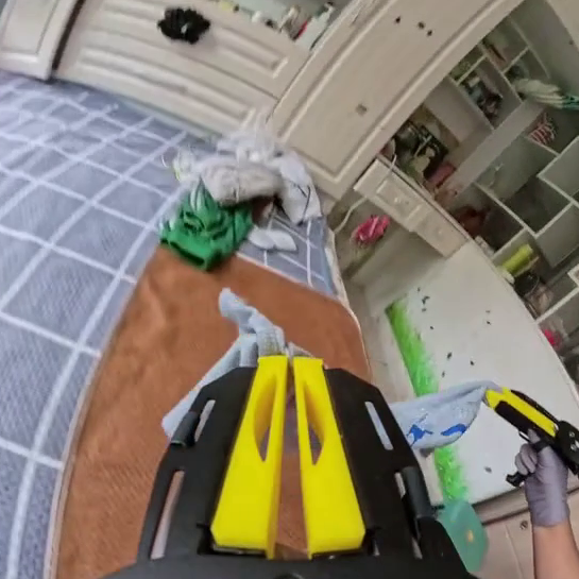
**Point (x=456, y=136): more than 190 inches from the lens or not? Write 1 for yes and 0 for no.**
0

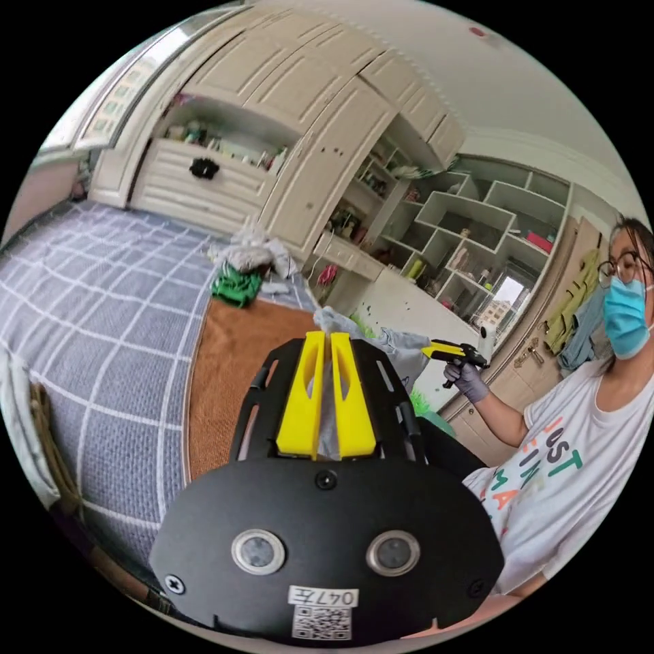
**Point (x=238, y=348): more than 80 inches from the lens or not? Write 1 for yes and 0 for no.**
0

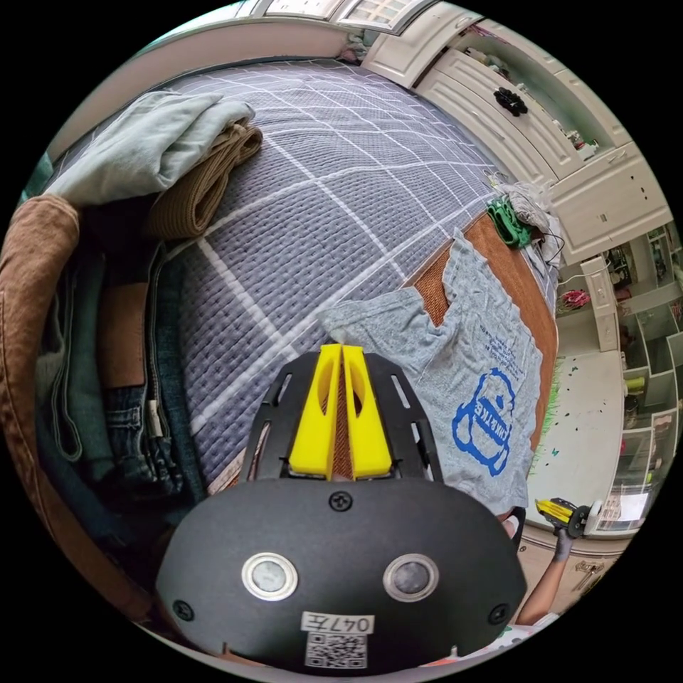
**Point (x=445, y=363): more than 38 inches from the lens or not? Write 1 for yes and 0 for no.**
0

